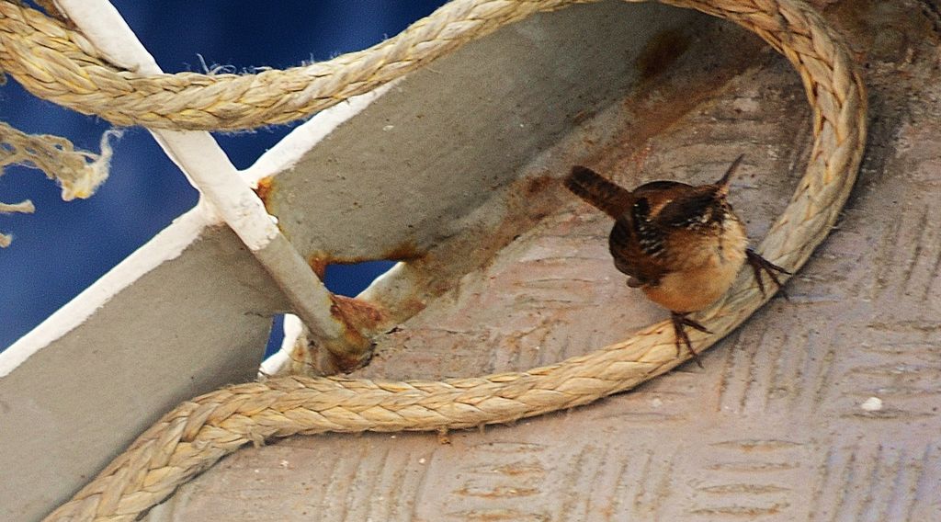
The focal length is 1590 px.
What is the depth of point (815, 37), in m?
0.709
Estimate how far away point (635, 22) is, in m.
0.791
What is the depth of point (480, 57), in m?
0.759
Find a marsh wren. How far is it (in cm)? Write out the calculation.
Position in the image: (675, 243)
Edge pixels: (572, 167), (762, 293)
Span in pixels = sqrt((762 - 572)^2 + (293 - 167)^2) = 228 px
True span: about 10.0 cm
Distance = focal length * true span / span in pixels = 1590 * 10.0 / 228 = 69.7 cm
